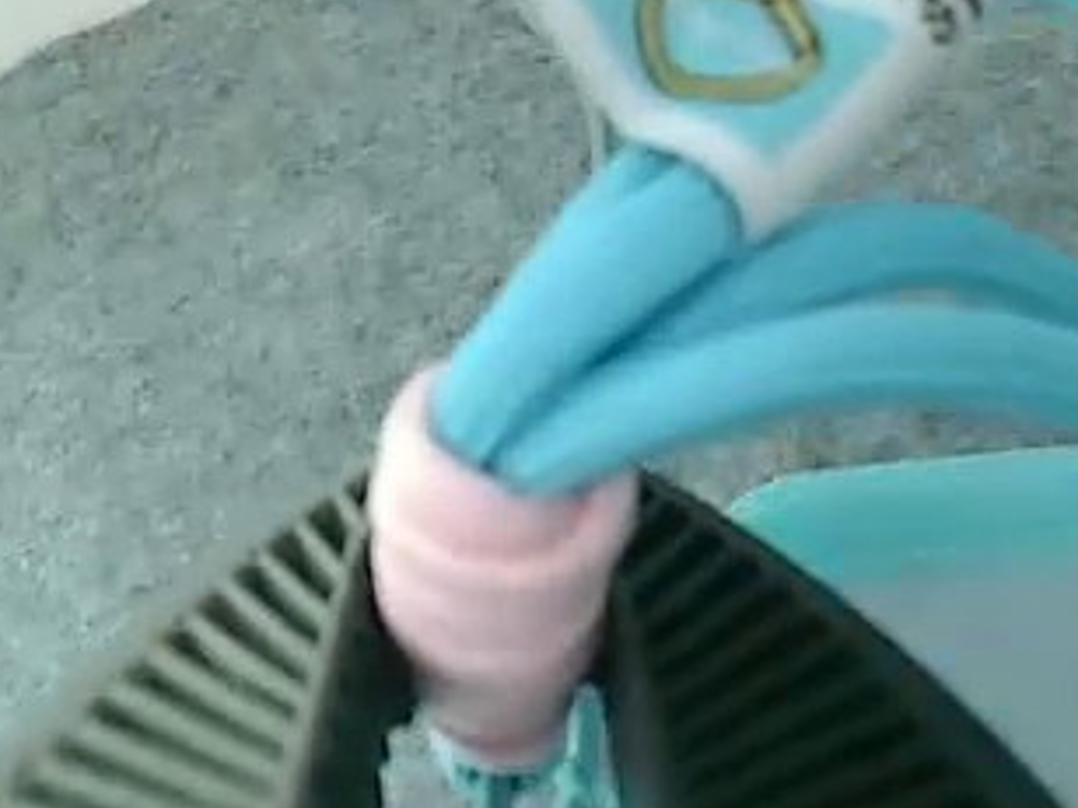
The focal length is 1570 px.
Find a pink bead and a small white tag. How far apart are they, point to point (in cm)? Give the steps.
Pink bead: pixel (491, 578), depth ≈ 10.3 cm
Small white tag: pixel (747, 26), depth ≈ 10.2 cm
Offset across the image ≈ 4.0 cm
Depth offset = 10.3 - 10.2 = 0.1 cm
Total distance = √(offset across the image² + depth offset²) = √(4.0² + 0.1²) = 4.0 cm
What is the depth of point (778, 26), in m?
0.102
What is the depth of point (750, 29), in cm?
10.2
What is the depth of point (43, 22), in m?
0.461
